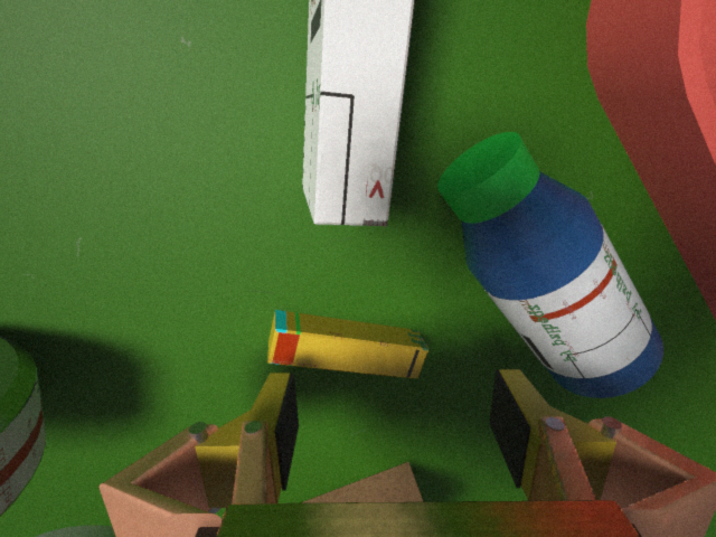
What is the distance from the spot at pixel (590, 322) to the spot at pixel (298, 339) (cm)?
approx. 10 centimetres

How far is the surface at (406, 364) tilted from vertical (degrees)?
approx. 90°

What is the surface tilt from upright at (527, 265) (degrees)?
approx. 54°

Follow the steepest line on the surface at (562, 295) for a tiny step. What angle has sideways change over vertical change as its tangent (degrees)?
approx. 72°

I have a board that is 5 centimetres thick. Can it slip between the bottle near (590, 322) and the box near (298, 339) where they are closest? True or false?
false

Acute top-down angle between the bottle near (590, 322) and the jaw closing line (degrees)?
approx. 51°

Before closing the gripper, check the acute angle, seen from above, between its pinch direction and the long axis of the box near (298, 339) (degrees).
approx. 16°

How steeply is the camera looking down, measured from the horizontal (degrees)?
approx. 65°

